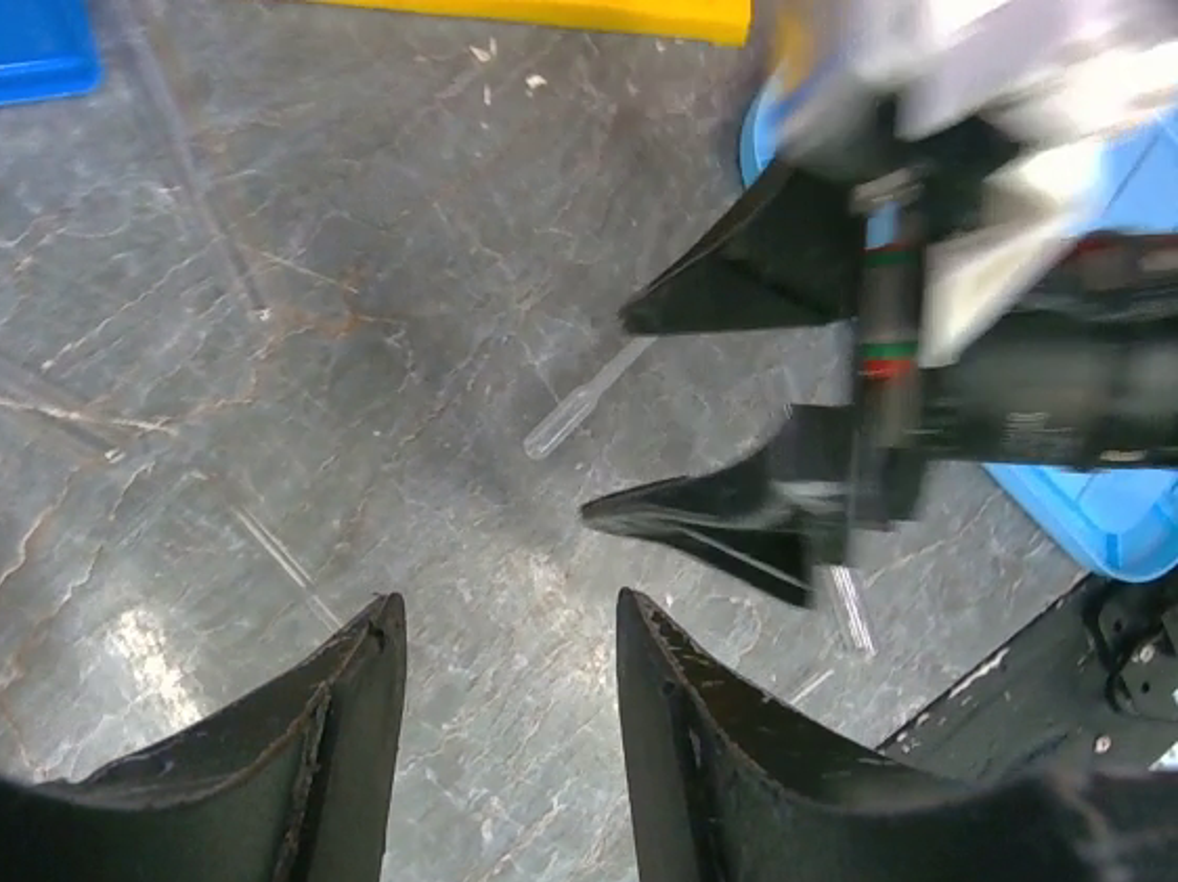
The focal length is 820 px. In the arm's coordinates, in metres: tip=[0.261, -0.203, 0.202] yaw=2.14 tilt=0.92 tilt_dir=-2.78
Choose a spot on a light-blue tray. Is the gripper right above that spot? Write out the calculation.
Light-blue tray: at (1116, 518)
Spot straight below the gripper: (386, 567)
Error right in the picture: about 0.391 m
Error up in the picture: about 0.021 m
Picture right, in the arm's axes = (cos(yaw), sin(yaw)) = (cos(2.14), sin(2.14)) = (-0.539, 0.842)
Picture up, in the arm's axes = (-sin(yaw), cos(yaw)) = (-0.842, -0.539)
Move = error right * picture right + error up * picture up = 0.391 * (-0.539, 0.842) + 0.021 * (-0.842, -0.539) = (-0.228, 0.318) m
Goal = tip + move = (0.261, -0.203) + (-0.228, 0.318) = (0.033, 0.115) m
Length of the move = sqrt((-0.228)^2 + 0.318^2) = 0.391 m
Lined up (within 0.02 m)? 0.391 >= 0.02, so no
